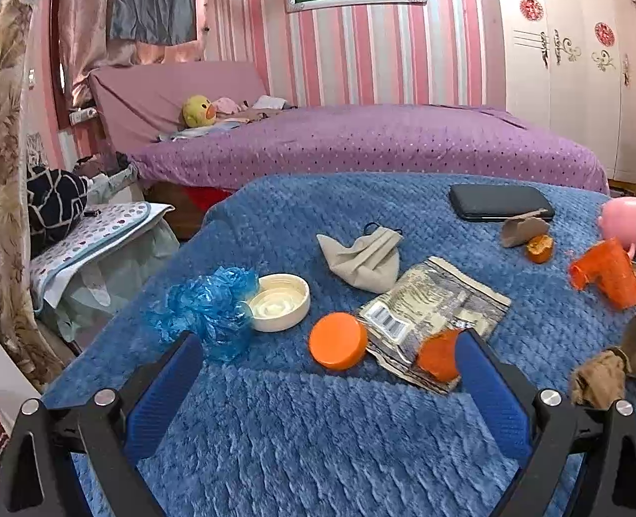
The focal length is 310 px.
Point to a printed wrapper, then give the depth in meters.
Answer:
(432, 309), 0.226 meters

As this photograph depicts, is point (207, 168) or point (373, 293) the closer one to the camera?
point (373, 293)

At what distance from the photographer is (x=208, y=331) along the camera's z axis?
199 millimetres

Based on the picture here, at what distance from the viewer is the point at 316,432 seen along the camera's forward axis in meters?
0.159

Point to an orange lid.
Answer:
[337,340]

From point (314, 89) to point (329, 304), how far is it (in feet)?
9.714

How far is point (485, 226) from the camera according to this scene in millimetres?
349

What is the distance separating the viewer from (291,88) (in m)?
2.740

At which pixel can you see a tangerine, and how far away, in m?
[435, 354], 0.174 m

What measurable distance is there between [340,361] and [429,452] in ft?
0.270

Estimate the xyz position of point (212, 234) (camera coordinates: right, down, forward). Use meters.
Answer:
(-0.136, -0.030, 0.382)

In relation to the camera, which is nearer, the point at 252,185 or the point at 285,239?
the point at 285,239

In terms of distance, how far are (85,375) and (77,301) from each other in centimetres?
37.0

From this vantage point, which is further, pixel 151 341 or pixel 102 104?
pixel 102 104

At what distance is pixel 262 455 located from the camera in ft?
0.491

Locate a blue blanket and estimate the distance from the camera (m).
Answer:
(303, 455), 0.149 m

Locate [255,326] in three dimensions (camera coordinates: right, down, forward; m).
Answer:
(-0.049, 0.054, 0.235)

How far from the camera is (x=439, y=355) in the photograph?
173 millimetres

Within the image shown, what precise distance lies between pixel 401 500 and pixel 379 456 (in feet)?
0.098

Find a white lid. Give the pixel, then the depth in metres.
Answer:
(279,301), 0.255 metres

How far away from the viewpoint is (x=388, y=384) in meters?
0.175

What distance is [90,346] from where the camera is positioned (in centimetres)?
22.6

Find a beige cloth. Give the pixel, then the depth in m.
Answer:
(366, 258), 0.275 m
